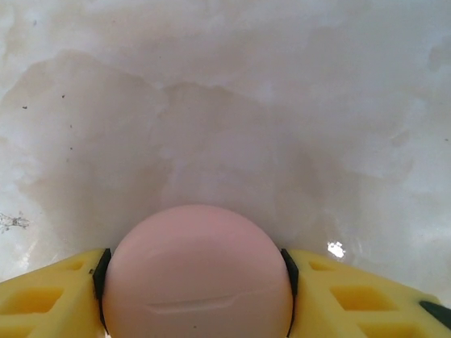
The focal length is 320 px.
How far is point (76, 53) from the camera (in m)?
0.087
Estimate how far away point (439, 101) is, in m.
0.086
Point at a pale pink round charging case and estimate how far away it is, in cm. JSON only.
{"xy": [196, 271], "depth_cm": 7.3}
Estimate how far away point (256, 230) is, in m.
0.081
